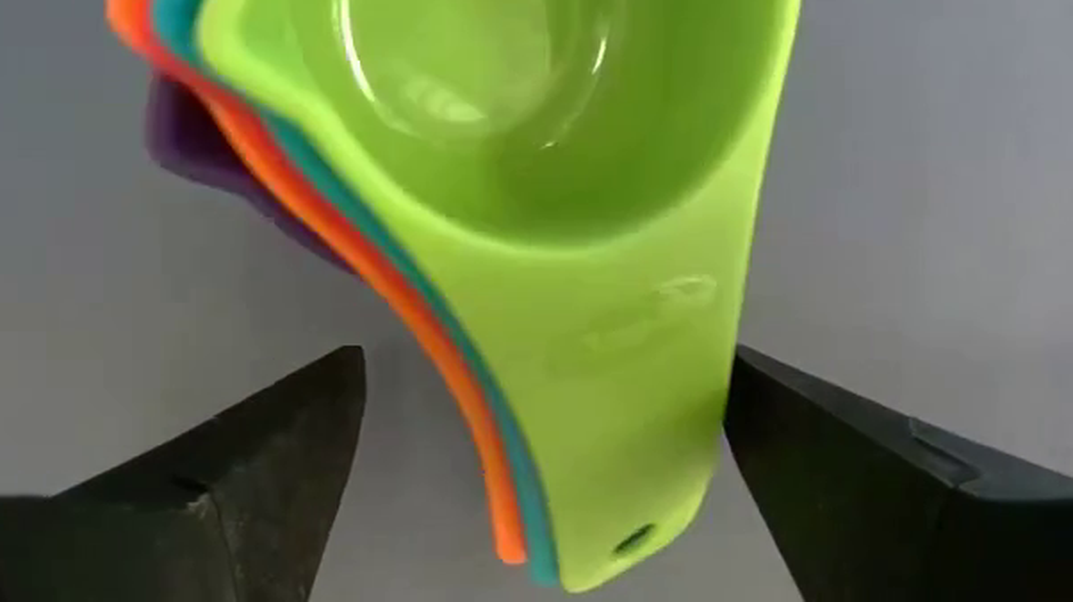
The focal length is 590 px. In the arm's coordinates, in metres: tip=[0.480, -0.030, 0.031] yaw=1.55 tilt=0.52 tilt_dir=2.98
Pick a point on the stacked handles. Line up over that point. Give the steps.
Stacked handles: pixel (647, 371)
Spot straight below the gripper: (553, 383)
Gap right in the picture ≈ 0.009 m
Gap up in the picture ≈ 0.002 m
Picture right, in the arm's axes = (cos(yaw), sin(yaw)) = (cos(1.55), sin(1.55)) = (0.021, 1.000)
Picture up, in the arm's axes = (-sin(yaw), cos(yaw)) = (-1.000, 0.021)
Move = gap right × picture right + gap up × picture up = 0.009 × (0.021, 1.000) + 0.002 × (-1.000, 0.021) = (-0.002, 0.009) m
Goal = tip + move = (0.480, -0.030) + (-0.002, 0.009) = (0.478, -0.021) m
Distance to move = √((-0.002)² + 0.009²) = 0.009 m
Lined up to begin with (within 0.02 m)? 0.009 < 0.02, so yes
